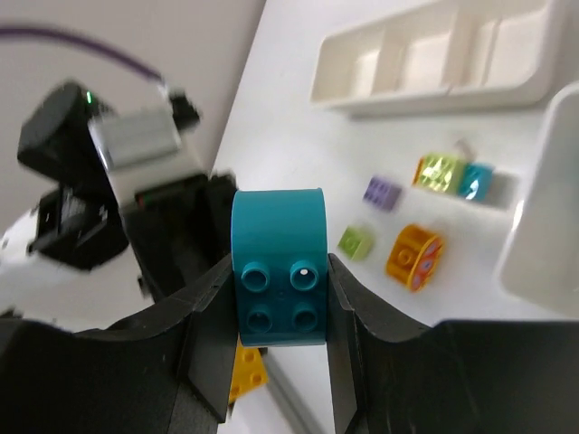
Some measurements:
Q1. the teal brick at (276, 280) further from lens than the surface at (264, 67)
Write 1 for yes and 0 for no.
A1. 0

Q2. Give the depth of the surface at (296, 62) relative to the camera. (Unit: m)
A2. Approx. 0.613 m

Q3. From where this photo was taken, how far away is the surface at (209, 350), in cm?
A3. Approx. 9.0 cm

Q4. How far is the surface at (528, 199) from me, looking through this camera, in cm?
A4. Approx. 22.6 cm

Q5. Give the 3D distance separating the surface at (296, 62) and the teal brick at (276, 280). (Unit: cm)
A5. Approx. 57.2 cm

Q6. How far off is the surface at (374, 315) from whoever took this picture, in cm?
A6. Approx. 8.3 cm

